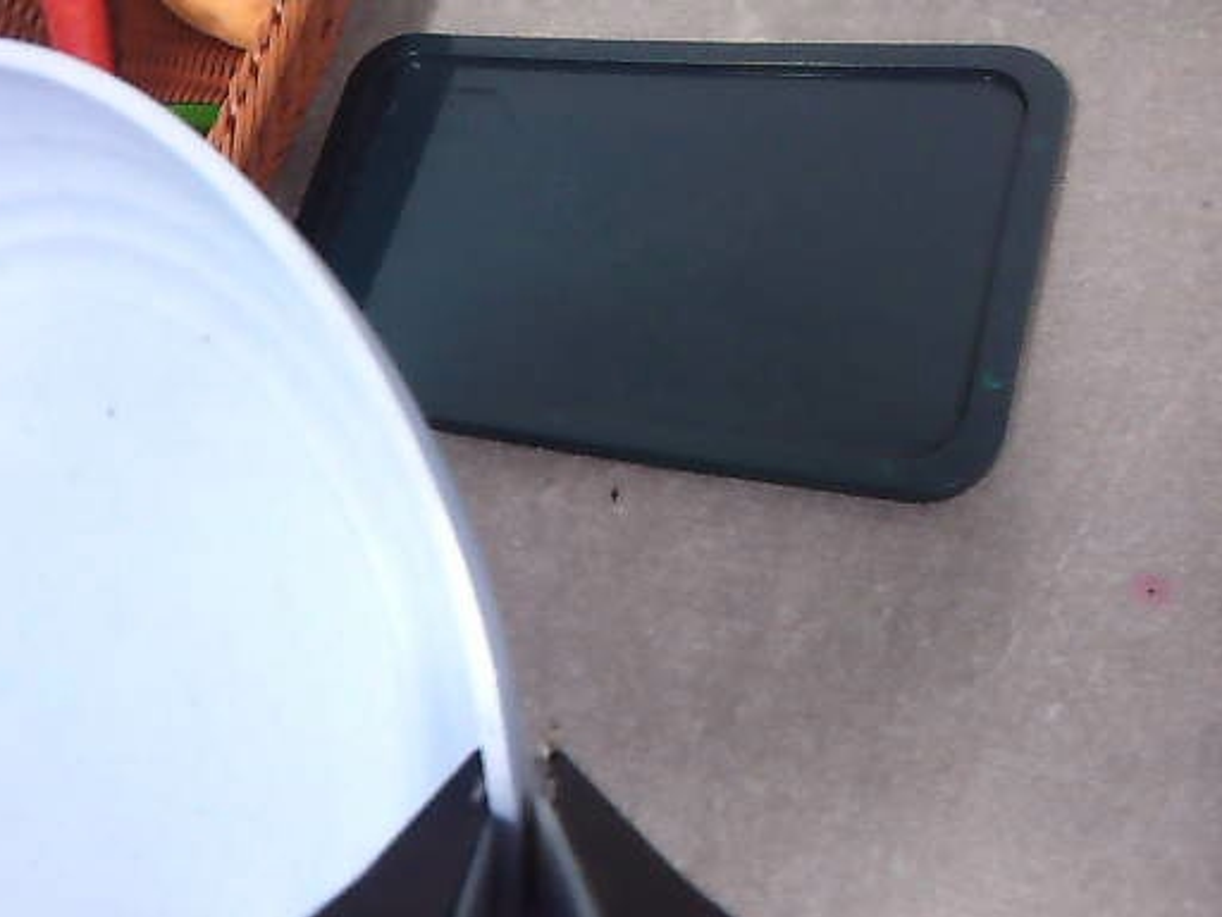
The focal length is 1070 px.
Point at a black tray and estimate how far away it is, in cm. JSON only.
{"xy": [688, 266], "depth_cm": 37.4}
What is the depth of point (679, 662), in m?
0.34
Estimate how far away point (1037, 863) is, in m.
0.29
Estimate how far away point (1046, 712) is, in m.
0.30
